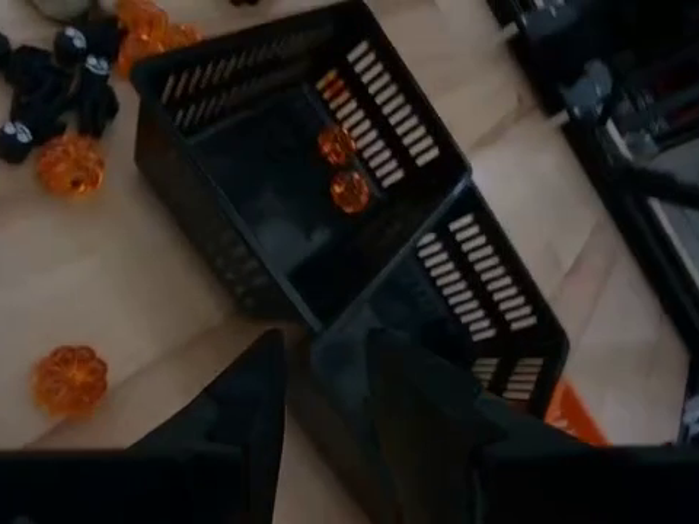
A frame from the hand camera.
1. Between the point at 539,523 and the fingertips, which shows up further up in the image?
The fingertips
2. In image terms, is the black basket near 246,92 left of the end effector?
Yes
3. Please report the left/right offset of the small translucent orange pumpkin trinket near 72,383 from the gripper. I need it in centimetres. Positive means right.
-8.3
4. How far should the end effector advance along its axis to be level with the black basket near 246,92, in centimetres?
15.0
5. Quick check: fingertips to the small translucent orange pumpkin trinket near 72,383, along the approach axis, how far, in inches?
1.5
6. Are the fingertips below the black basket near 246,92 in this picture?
Yes
